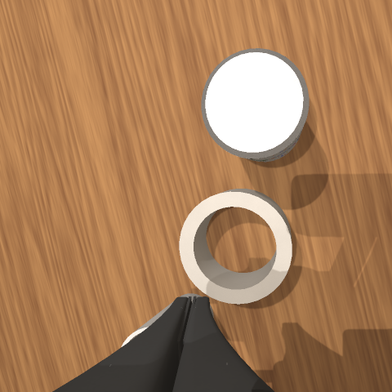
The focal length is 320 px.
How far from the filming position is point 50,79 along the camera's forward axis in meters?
0.380

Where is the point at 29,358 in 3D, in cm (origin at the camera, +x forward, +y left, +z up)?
(42.0, 19.7, -19.6)

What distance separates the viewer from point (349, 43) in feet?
0.952

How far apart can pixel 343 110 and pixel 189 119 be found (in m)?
0.155

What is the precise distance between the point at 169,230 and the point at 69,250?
4.83 inches

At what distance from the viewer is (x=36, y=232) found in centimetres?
40.2

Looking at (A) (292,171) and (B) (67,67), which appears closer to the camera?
(A) (292,171)

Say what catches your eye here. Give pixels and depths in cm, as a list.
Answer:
- can [255, 104]: 21.3 cm

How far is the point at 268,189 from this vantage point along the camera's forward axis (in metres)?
0.323

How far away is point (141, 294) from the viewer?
0.372 metres

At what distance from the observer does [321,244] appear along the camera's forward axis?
1.025 ft

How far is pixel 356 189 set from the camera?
0.980ft

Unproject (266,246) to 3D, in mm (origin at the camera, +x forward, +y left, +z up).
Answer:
(328, -74, -52)

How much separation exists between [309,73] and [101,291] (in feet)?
1.065

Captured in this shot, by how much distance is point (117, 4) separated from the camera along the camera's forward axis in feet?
1.152

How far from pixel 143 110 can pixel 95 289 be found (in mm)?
209
